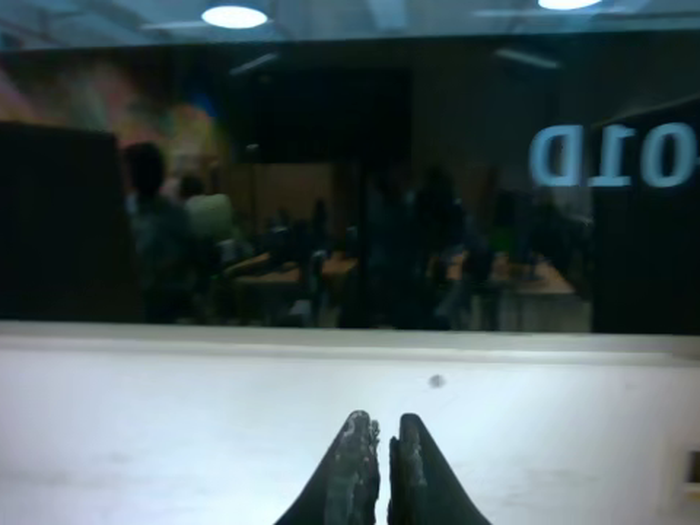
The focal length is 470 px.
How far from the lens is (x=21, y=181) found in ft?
2.755

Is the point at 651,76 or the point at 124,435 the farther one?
the point at 124,435

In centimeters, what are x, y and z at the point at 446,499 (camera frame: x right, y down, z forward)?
(1.2, 3.0, 6.0)

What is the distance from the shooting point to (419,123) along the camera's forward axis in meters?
0.725

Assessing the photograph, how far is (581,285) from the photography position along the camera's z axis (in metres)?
0.698

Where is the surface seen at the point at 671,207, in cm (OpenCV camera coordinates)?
(46.8, -8.0, 64.8)

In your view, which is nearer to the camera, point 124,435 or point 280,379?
point 280,379

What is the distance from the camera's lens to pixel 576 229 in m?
0.689

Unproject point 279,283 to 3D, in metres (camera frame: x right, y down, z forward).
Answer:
(-0.116, 0.036, 0.810)

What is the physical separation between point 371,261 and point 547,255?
277 mm

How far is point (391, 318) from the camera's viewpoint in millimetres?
775

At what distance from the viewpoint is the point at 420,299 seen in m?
0.760

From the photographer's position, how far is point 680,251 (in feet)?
2.142

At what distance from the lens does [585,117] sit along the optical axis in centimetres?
66.3

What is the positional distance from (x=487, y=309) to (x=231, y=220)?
0.448 meters

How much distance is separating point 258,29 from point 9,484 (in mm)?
874

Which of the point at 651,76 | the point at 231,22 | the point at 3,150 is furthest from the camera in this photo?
the point at 3,150

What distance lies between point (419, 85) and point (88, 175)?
1.896 feet

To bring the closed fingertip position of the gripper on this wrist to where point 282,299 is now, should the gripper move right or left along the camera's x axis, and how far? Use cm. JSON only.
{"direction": "left", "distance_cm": 11.9}

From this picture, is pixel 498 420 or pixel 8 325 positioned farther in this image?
pixel 8 325

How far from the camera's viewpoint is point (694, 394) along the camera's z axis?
0.634 m

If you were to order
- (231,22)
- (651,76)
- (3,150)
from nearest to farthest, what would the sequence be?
(651,76), (231,22), (3,150)

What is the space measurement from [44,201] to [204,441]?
1.603 ft

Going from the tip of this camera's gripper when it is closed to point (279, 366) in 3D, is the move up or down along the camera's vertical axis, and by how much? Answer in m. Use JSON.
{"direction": "down", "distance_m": 0.125}

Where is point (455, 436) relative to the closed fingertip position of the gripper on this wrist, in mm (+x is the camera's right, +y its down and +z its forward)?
(153, 228, 608)

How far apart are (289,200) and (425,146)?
0.237 m

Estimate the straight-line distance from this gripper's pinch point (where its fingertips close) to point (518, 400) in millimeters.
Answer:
654
